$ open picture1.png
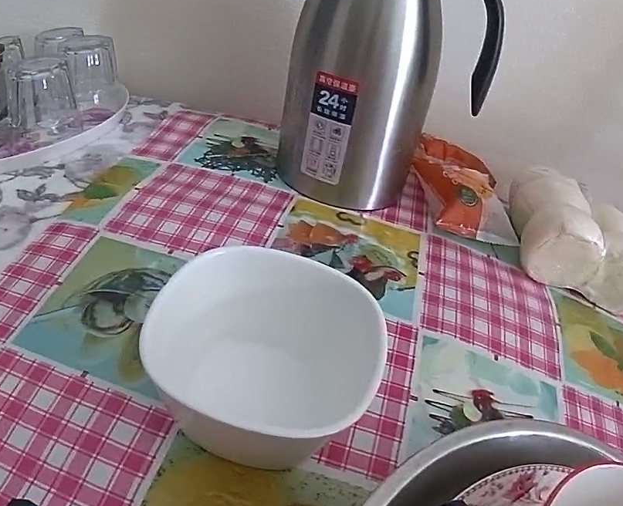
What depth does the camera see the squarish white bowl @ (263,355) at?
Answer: 0.275 m
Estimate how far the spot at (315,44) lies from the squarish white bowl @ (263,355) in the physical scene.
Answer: 0.252 m
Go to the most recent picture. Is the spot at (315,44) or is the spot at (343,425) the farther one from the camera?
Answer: the spot at (315,44)
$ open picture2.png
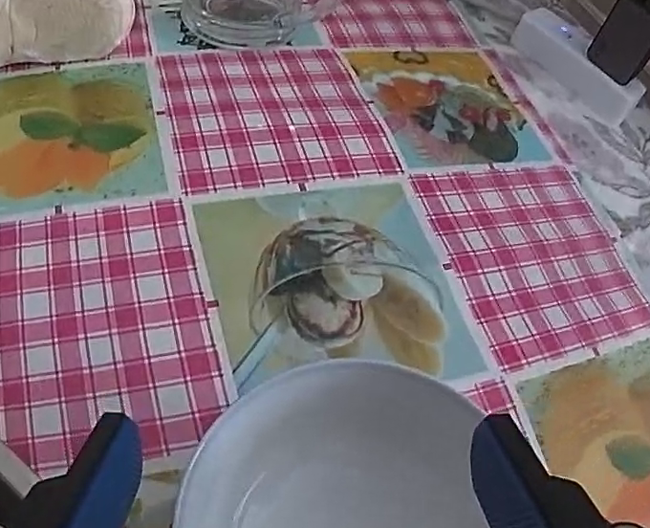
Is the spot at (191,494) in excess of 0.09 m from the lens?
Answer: yes
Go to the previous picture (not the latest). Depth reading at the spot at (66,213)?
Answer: 0.355 m
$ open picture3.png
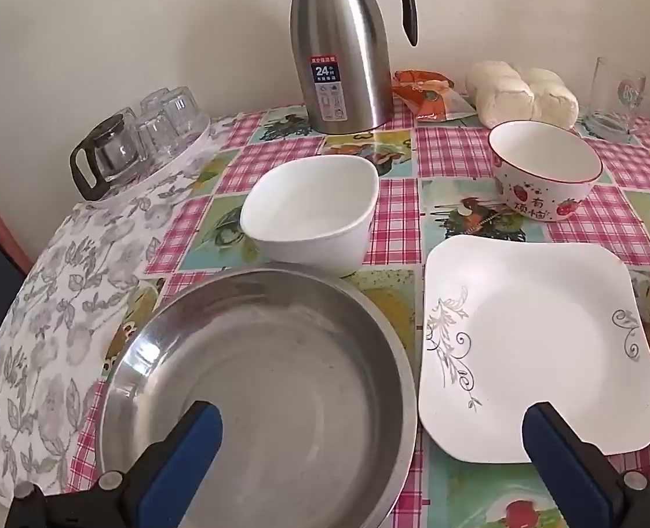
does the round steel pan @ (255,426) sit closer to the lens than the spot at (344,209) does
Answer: yes
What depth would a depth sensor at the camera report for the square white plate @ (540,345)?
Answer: 0.208 m
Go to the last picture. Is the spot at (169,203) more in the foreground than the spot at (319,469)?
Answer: no
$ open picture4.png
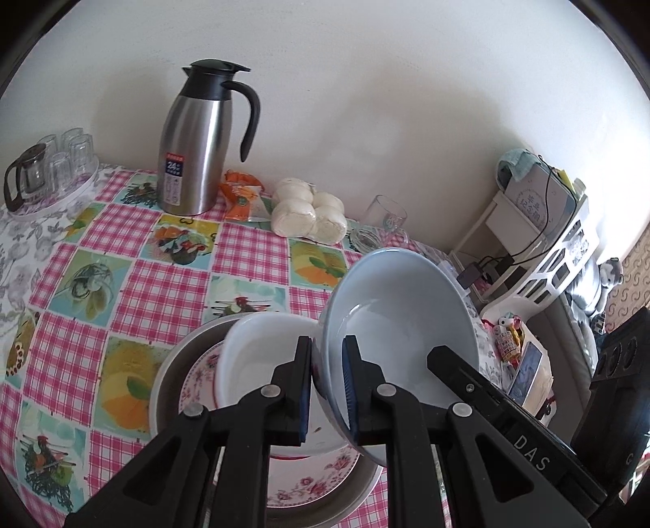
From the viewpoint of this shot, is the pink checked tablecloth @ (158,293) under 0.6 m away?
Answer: yes
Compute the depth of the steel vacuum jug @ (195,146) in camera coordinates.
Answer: 0.312 m
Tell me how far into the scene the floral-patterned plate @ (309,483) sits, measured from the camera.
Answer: 0.176 m
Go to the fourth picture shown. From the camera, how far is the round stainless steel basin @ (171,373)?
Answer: 0.183 m
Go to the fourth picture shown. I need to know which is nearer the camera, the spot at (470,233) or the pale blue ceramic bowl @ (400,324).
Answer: the pale blue ceramic bowl @ (400,324)
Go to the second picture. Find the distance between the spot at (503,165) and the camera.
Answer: 0.350 m
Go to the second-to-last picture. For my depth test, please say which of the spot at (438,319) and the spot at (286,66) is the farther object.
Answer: the spot at (286,66)
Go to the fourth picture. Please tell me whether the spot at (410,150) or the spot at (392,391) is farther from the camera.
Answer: the spot at (410,150)
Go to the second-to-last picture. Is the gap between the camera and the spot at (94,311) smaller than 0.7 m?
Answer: yes
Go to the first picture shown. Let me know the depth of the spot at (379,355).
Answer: 0.214 m
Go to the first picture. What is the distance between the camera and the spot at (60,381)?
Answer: 0.234 m
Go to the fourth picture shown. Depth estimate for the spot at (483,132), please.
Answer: 0.489 m
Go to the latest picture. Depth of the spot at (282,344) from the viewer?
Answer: 0.192 m
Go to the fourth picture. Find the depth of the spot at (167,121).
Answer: 0.279 m
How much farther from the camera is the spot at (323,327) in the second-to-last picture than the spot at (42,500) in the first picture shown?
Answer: 0.081 m
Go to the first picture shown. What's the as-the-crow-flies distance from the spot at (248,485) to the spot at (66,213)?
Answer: 0.270 m
